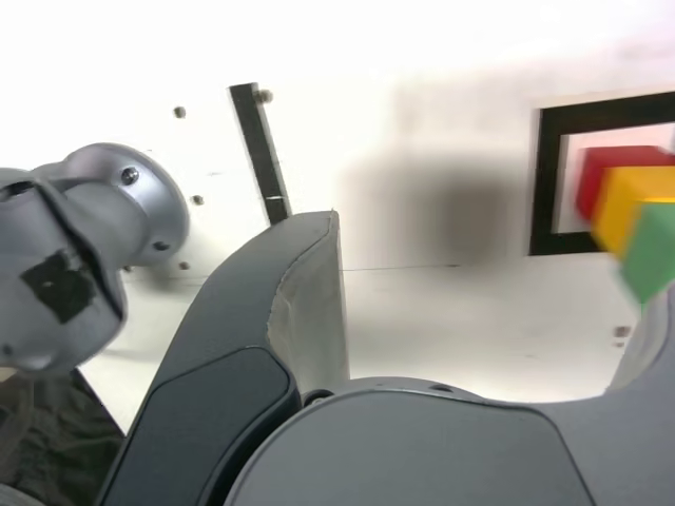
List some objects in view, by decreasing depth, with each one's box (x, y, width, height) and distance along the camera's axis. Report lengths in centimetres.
1. red block: [576, 145, 99, 76]; 24.2 cm
2. yellow block: [593, 167, 82, 92]; 20.9 cm

